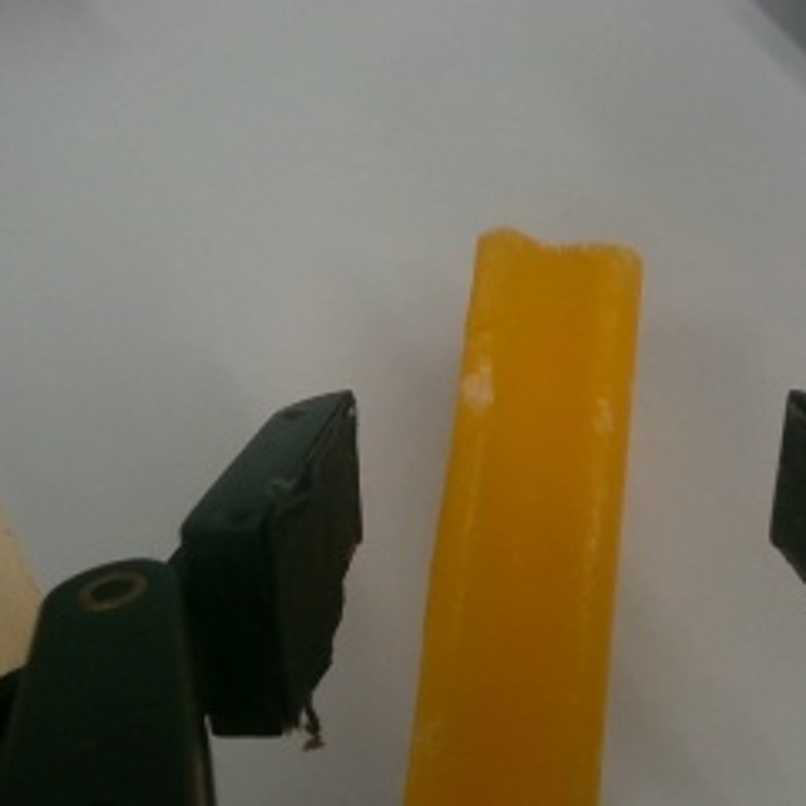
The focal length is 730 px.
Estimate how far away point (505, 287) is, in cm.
12.0
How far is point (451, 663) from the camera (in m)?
0.107
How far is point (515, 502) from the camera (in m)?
0.112
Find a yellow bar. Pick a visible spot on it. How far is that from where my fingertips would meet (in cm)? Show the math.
Where the fingertips would meet: pixel (563, 445), depth ~ 11.2 cm
Yellow bar: pixel (535, 518), depth ~ 11.2 cm
Ahead = object depth - fingertip depth = 11.2 - 11.2 = 0.0 cm
Right of the fingertips ~ -0.4 cm
Down from the fingertips ~ 1.1 cm
Straight-line distance = sqrt(ahead**2 + right**2 + down**2) = sqrt(0.0**2 + (-0.4)**2 + 1.1**2) = 1.2 cm
